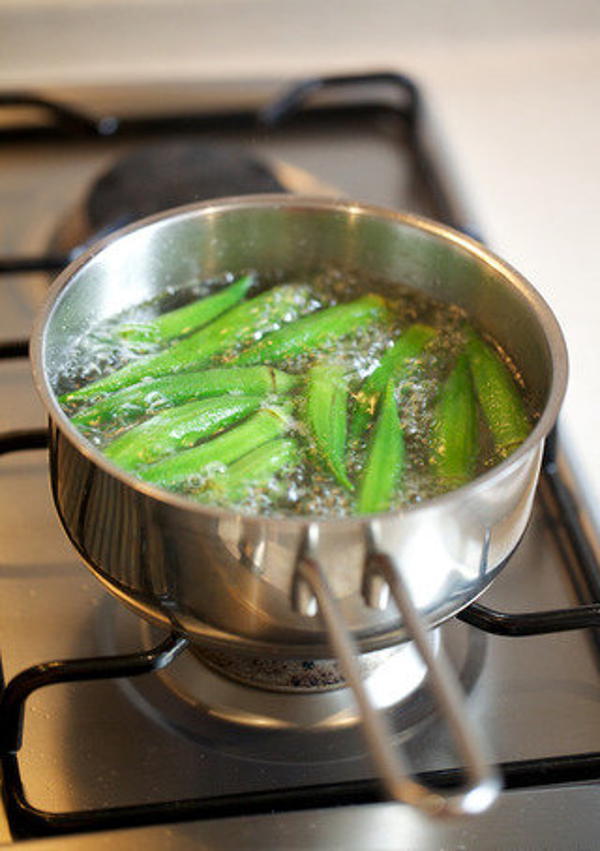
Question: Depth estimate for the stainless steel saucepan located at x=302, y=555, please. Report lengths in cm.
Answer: 50.8 cm

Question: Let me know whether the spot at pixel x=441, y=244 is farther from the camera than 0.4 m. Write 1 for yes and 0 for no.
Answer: 1

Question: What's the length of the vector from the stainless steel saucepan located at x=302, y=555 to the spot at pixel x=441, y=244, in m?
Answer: 0.184 m

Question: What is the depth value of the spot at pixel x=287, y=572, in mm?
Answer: 514 mm

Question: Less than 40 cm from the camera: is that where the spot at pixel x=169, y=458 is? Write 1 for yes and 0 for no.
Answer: 0

